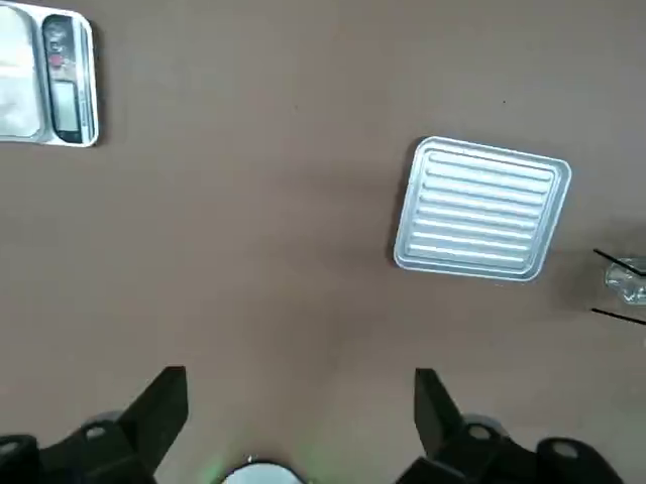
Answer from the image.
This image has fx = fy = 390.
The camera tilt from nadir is 19 degrees.
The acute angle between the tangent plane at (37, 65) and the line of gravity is 78 degrees.
